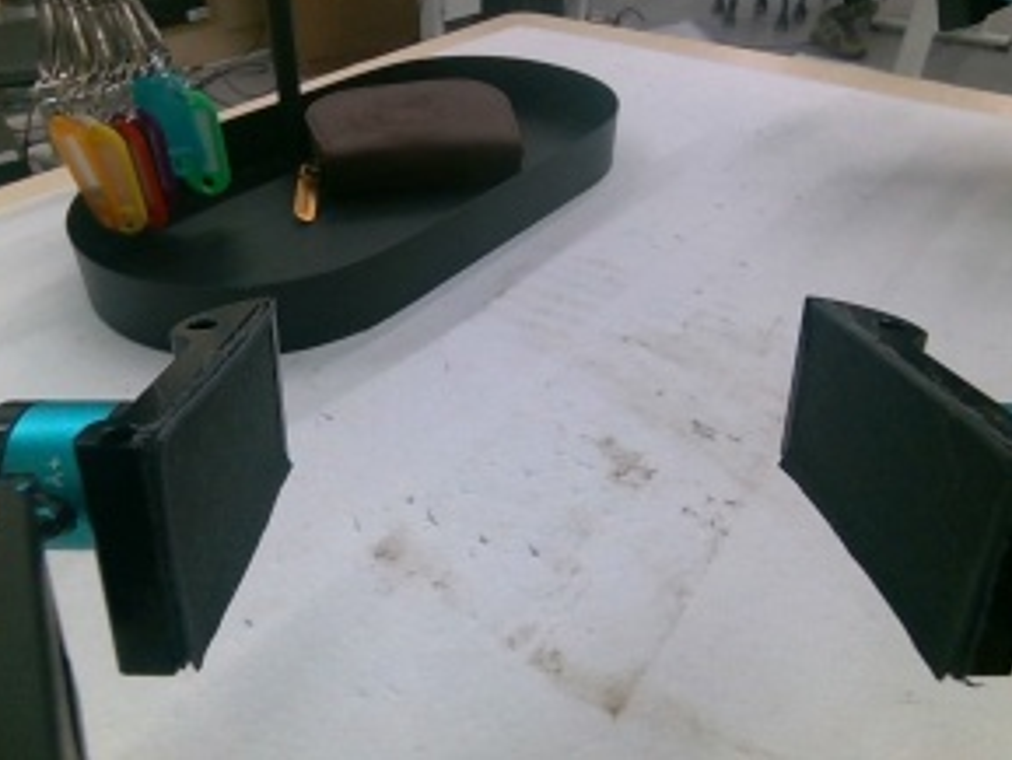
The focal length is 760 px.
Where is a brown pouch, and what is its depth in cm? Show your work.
Pixel: (425, 134)
Edges: (313, 157), (513, 119)
Size in pixels = √((513 - 313)² + (157 - 119)²) = 204 px
True size ≈ 10.2 cm
Distance = focal length · true size / size in pixels = 760 · 10.2 / 204 = 38.0 cm
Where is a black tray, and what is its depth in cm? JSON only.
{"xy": [421, 246], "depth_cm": 29.1}
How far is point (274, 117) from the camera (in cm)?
39.0
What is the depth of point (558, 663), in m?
0.174
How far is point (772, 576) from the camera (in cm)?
19.4
